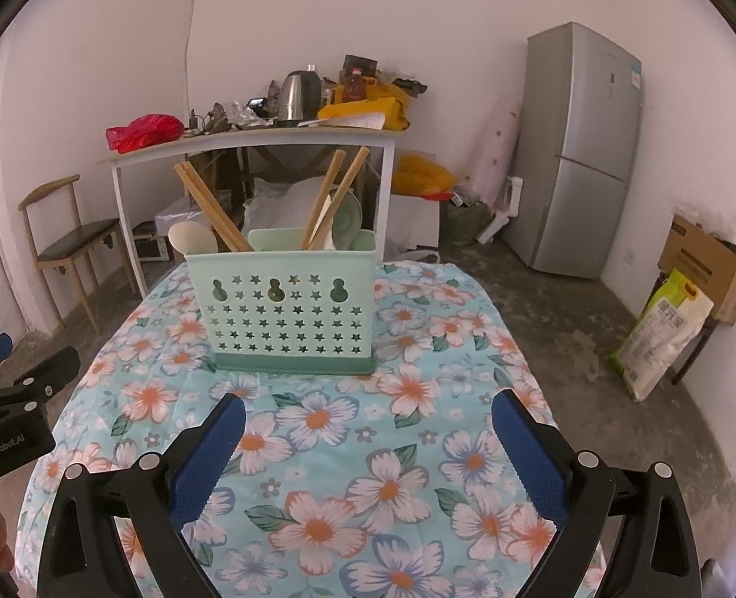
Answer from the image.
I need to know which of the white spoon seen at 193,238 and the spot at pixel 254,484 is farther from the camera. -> The white spoon seen at 193,238
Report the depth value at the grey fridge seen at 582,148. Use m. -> Approximately 1.263 m
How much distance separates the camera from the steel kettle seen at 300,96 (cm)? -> Approximately 86.4 cm
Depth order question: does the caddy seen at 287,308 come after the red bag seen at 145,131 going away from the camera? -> No
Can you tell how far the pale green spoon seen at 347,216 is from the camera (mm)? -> Approximately 269 mm
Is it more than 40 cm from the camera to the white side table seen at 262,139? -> Yes
